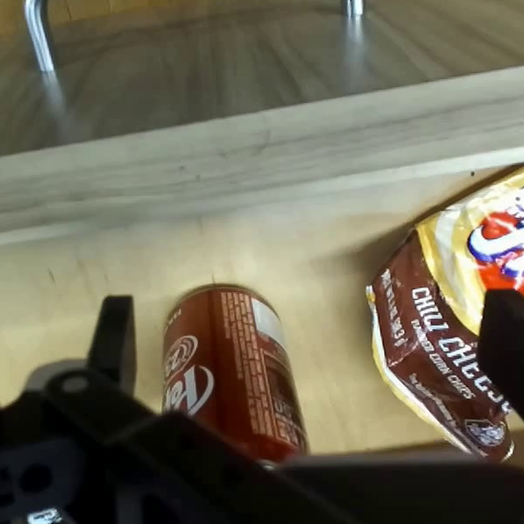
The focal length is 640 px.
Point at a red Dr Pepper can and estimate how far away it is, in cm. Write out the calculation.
Pixel: (229, 382)
Endpoints: (165, 391), (288, 363)
Apparent size = sqrt((288 - 165)**2 + (391 - 363)**2) = 126 px
Physical size ~ 5.2 cm
Depth = focal length * physical size / apparent size = 640 * 5.2 / 126 = 26.4 cm
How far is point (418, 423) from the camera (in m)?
0.351
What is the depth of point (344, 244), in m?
0.290
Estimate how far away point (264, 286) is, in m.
0.302
